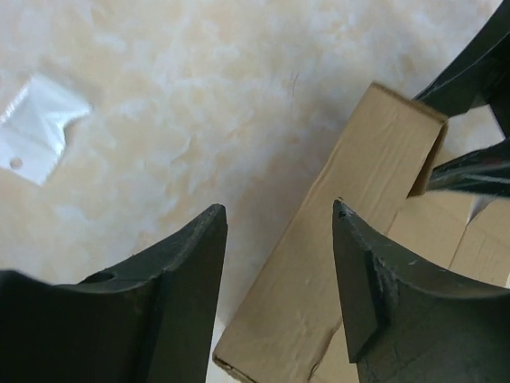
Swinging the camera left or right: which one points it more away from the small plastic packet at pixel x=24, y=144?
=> Right.
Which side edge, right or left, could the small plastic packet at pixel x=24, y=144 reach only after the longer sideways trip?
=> Right.
